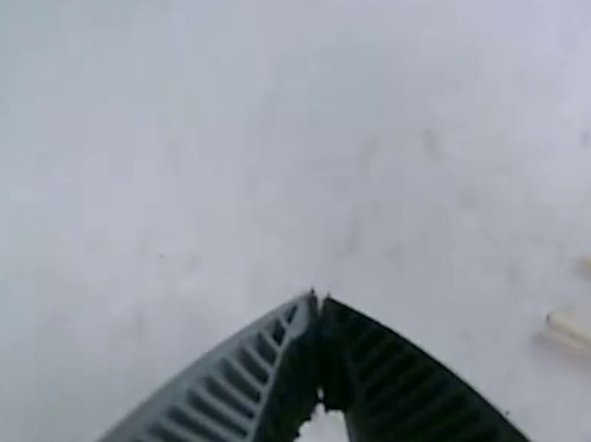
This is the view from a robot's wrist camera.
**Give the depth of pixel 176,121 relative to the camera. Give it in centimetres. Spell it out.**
twenty-four centimetres

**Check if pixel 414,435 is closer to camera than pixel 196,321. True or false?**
true

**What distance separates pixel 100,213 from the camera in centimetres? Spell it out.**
twenty-three centimetres

